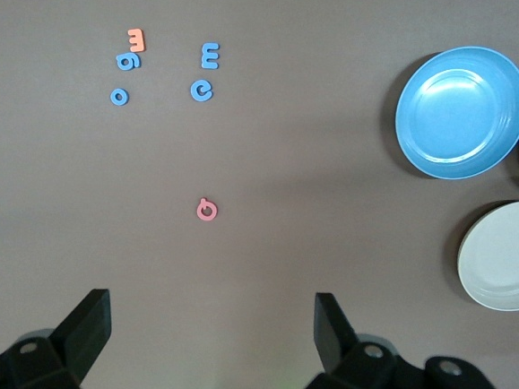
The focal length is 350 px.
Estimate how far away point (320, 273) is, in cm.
60.2
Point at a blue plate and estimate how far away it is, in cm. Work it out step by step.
Pixel: (458, 106)
Edges: (457, 47), (457, 178)
Size in pixels = 178 - 47 = 131 px
Actual size ≈ 19.6 cm
Depth = focal length · actual size / size in pixels = 350 · 19.6 / 131 = 52.4 cm
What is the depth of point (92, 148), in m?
0.554
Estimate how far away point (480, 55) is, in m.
0.503
